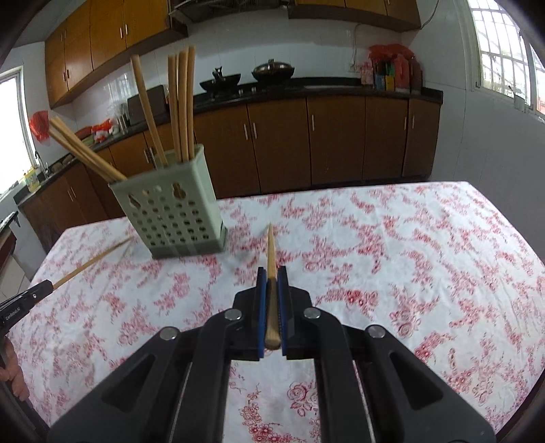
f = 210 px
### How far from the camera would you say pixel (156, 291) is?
24 centimeters.

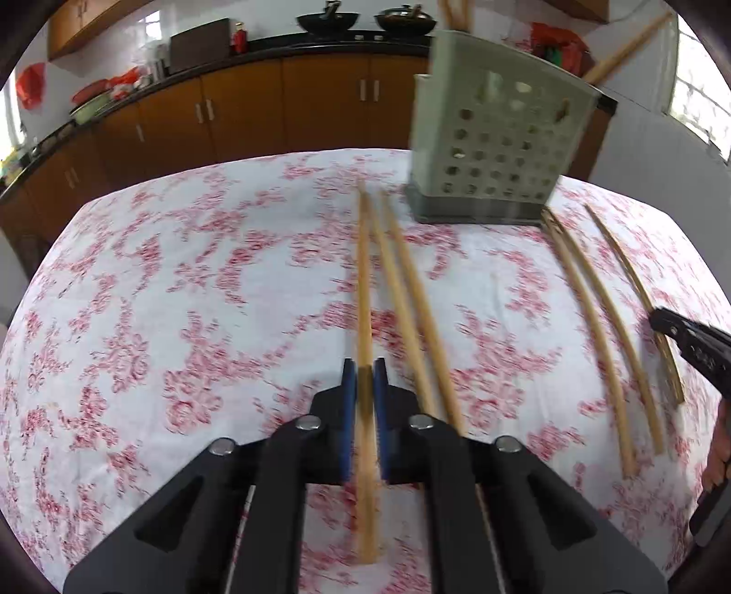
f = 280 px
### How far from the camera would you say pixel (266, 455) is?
6 centimeters.

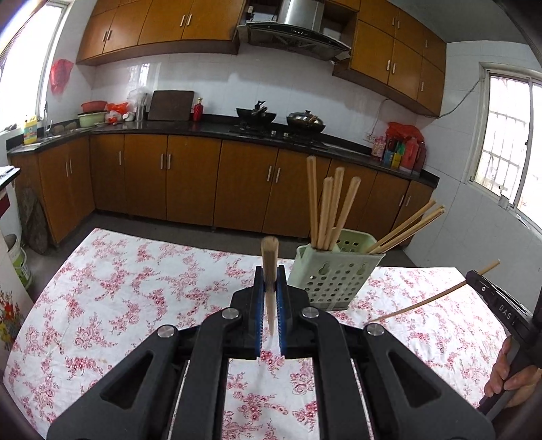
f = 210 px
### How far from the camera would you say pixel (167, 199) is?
140 centimeters.

